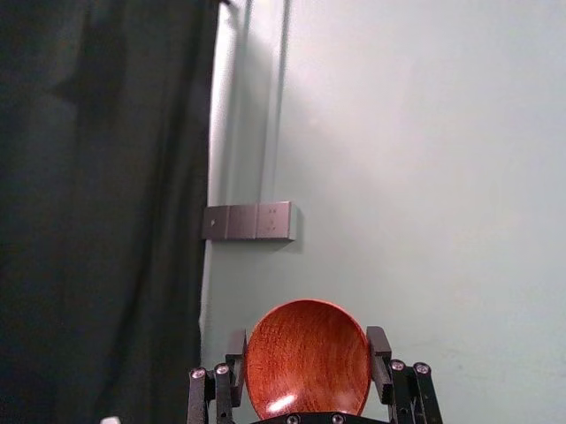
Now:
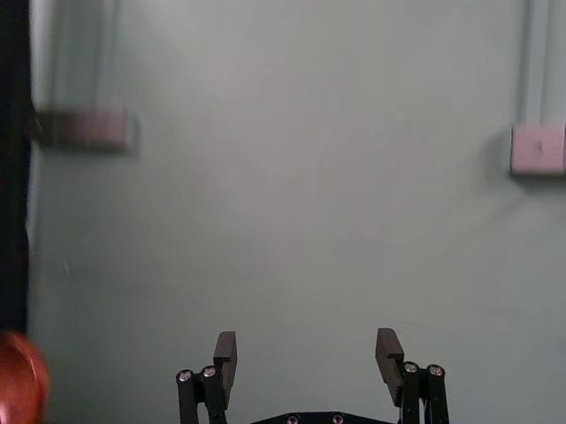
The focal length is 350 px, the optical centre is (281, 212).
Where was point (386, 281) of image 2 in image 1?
out of view
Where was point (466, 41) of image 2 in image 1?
out of view
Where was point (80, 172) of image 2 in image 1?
[246, 266]
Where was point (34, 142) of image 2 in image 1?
[208, 240]
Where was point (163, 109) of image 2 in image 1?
[325, 200]
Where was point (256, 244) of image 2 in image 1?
[445, 350]
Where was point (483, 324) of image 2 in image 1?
out of view
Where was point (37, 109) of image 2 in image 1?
[211, 209]
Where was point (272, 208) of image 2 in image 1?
[463, 306]
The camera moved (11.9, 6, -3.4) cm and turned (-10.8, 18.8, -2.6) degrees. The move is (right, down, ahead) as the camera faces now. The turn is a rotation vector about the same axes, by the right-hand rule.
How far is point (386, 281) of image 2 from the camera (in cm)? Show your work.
Same point in image 1: out of view, so can't triangulate
Depth ≈ 69.9 cm
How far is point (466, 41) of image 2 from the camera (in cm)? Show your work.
Same point in image 1: out of view, so can't triangulate
Depth ≈ 68.1 cm
